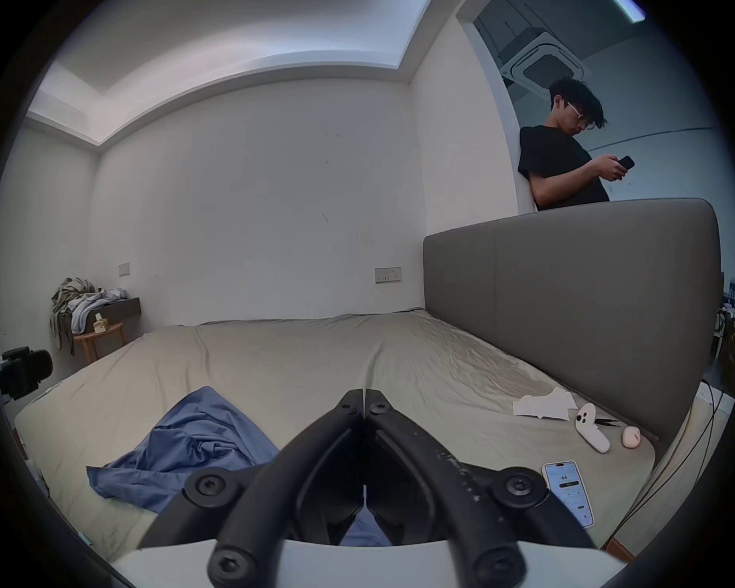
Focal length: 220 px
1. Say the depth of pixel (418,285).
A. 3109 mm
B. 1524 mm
B
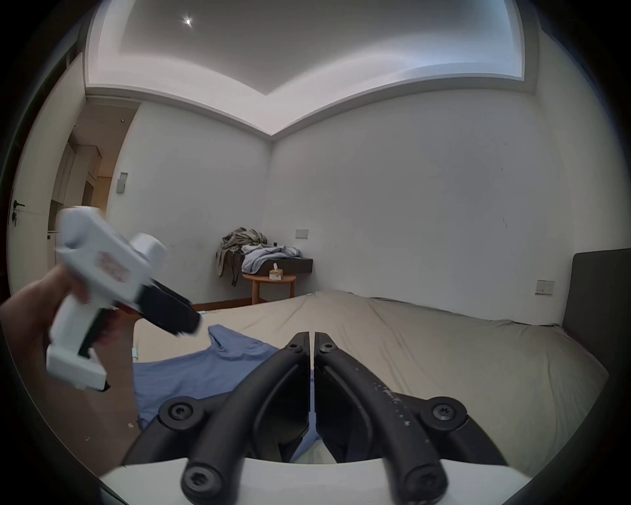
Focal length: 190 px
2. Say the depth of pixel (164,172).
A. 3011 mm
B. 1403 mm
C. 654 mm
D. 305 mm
B
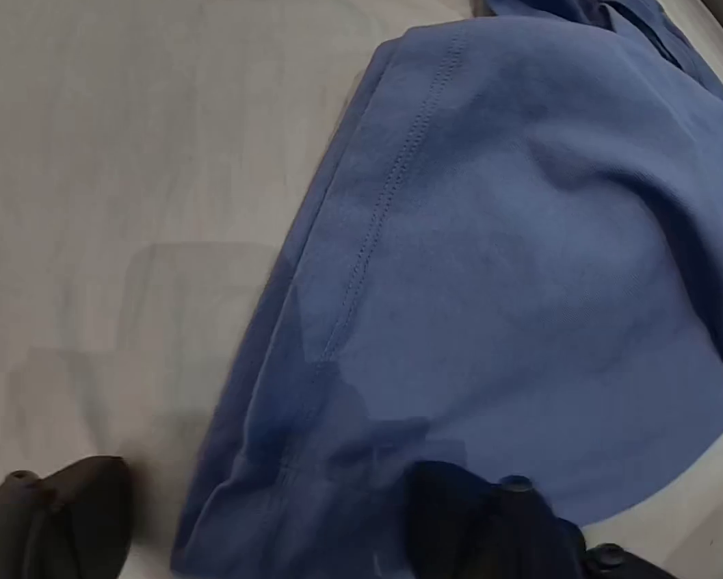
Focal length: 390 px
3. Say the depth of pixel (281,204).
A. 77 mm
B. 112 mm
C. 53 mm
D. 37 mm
B
